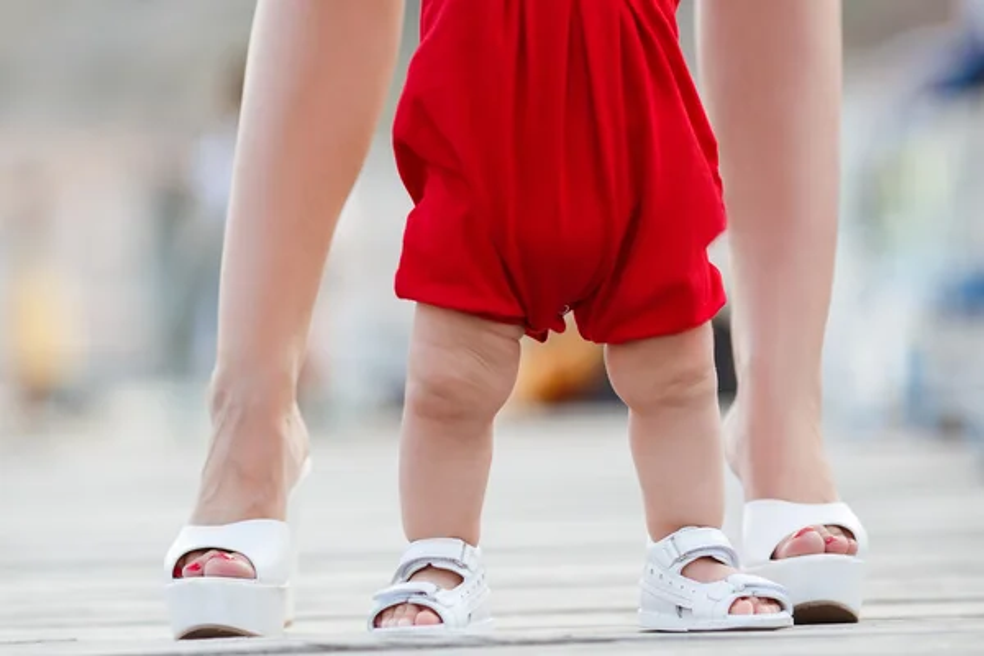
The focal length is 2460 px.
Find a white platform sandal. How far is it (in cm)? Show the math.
Position in the image: (236, 594)
Edge pixels: (174, 637), (310, 466)
Size in pixels = sqrt((310 - 174)^2 + (637 - 466)^2) = 218 px
Physical size: about 17.1 cm
Depth = focal length * physical size / size in pixels = 2460 * 17.1 / 218 = 193.0 cm
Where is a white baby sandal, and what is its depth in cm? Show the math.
Position in the image: (697, 596)
Edge pixels: (643, 573), (791, 612)
Size in pixels = sqrt((791 - 643)^2 + (612 - 573)^2) = 153 px
Physical size: about 11.7 cm
Depth = focal length * physical size / size in pixels = 2460 * 11.7 / 153 = 188.1 cm
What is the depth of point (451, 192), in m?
1.868
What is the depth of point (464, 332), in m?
1.880
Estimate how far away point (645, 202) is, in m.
1.871
